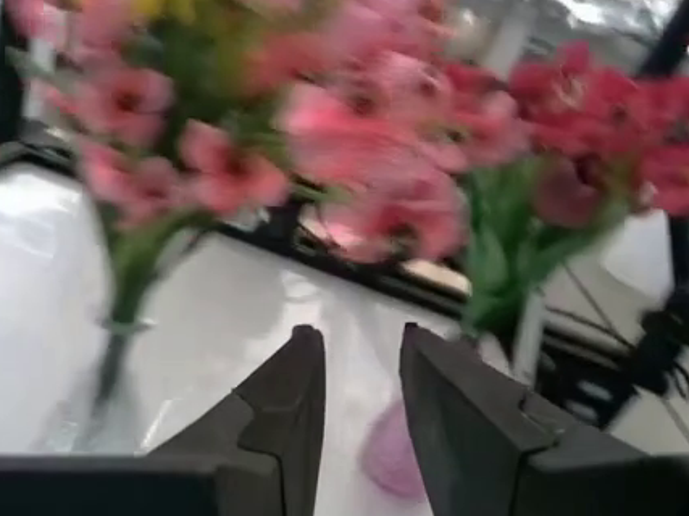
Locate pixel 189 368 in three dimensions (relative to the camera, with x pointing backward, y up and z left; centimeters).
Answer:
(-48.9, -10.5, 14.8)

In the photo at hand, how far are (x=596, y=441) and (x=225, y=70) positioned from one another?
6.56 inches

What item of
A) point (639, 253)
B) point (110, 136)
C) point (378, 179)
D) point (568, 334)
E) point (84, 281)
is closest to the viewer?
point (378, 179)

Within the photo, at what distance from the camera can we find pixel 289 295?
67.8 cm

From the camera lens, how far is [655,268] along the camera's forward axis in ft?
13.41

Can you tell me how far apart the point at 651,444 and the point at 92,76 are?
3.03m

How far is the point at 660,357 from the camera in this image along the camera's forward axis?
0.83 m

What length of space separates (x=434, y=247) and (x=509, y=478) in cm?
9.2

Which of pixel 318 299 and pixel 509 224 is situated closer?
pixel 509 224

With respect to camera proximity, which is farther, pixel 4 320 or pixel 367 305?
pixel 367 305

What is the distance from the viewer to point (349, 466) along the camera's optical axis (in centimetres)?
45.9

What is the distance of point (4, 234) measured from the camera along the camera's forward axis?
55.8 cm

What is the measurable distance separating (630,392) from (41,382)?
813 mm

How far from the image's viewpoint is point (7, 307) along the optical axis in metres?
0.47

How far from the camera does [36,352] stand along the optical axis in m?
0.43

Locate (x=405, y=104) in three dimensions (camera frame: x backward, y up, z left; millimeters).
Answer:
(-132, 39, -15)

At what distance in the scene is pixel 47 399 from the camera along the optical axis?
398 millimetres
